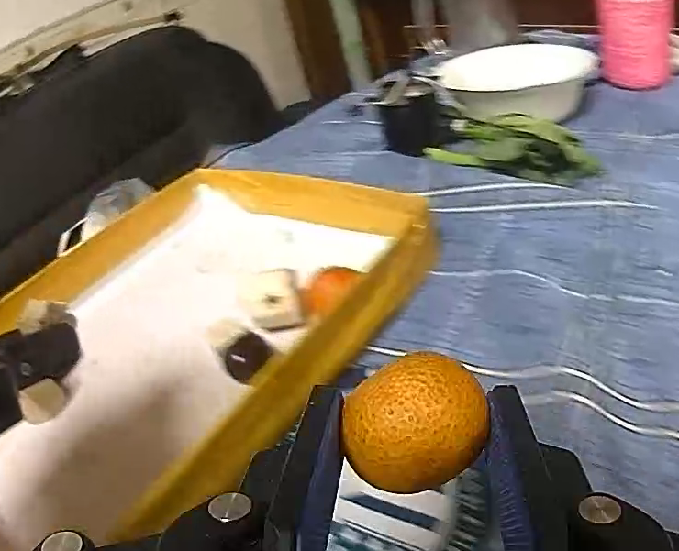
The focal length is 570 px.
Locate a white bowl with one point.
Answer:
(518,81)

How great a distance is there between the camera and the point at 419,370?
0.360ft

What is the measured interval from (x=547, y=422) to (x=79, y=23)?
1407mm

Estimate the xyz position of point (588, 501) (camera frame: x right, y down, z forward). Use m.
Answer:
(0.036, 0.034, 0.072)

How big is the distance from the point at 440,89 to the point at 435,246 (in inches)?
7.59

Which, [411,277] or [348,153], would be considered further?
[348,153]

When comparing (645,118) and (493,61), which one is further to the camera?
(493,61)

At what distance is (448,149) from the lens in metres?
0.476

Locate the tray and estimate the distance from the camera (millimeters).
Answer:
(321,360), 269 millimeters

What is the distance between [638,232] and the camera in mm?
308

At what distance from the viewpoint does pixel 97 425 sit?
0.293 meters

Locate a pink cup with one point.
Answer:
(633, 35)

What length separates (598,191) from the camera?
0.356 m

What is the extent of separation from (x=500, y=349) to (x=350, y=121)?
1.236 feet

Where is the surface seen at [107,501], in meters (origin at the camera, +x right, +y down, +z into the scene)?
(-0.117, 0.111, 0.247)

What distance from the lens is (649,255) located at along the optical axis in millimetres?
289

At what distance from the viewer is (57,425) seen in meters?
0.299

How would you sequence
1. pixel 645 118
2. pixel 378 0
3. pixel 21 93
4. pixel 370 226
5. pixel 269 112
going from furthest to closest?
1. pixel 269 112
2. pixel 378 0
3. pixel 21 93
4. pixel 645 118
5. pixel 370 226

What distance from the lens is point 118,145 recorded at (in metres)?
1.112

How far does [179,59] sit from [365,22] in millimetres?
452
